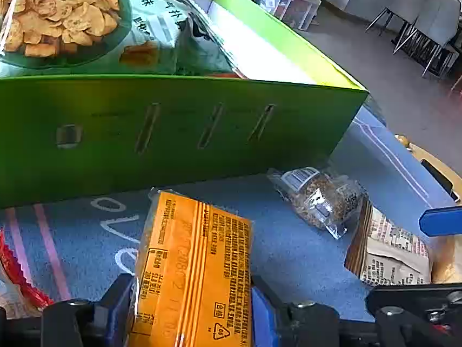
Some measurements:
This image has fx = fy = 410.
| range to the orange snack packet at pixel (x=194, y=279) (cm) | 13.3 |
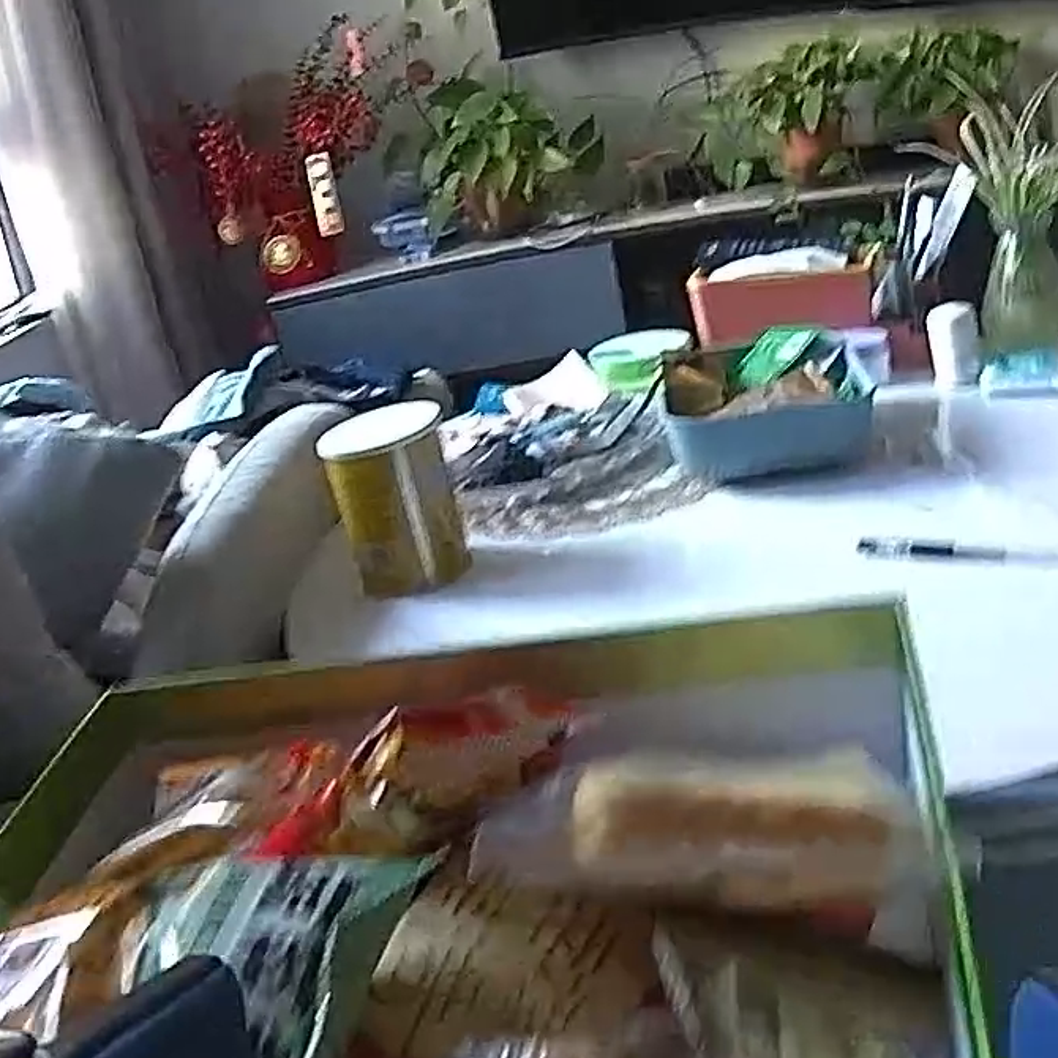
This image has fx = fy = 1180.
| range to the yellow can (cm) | 78.3 |
